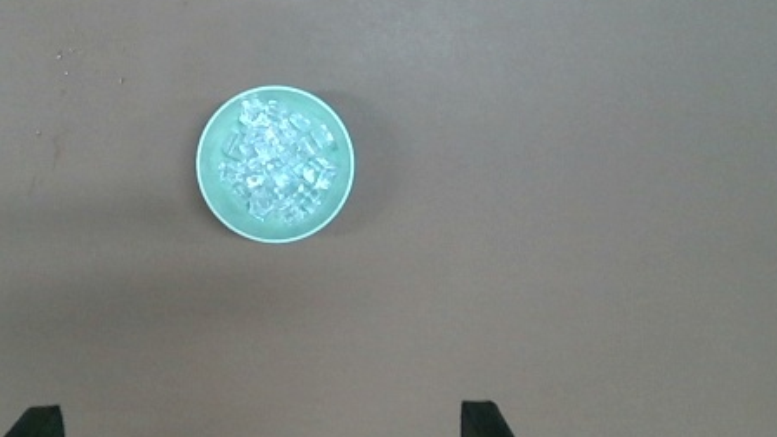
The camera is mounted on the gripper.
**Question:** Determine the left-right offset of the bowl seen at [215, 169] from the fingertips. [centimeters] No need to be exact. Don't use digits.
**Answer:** seven centimetres to the left

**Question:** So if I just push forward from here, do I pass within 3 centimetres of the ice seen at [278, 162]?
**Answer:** yep

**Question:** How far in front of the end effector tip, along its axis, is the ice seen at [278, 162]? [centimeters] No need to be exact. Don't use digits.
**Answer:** forty-four centimetres

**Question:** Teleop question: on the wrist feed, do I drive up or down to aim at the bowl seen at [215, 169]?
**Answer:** up

